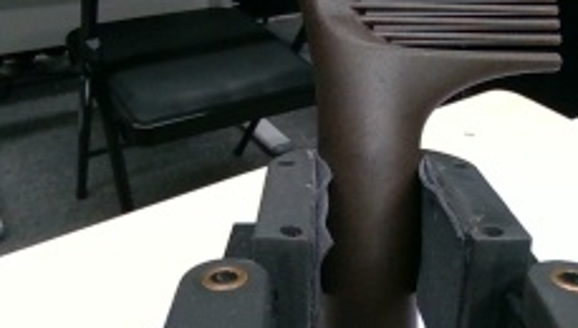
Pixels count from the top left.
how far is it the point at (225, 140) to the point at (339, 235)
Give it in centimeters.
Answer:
Roughly 149.1 cm in a straight line.
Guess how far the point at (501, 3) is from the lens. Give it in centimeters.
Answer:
10.5 cm or so.
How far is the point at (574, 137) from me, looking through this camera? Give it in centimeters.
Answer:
I'd estimate 43.0 cm.
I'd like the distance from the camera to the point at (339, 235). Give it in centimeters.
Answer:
Looks like 10.0 cm.
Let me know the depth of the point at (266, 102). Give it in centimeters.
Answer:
97.0 cm from the camera.
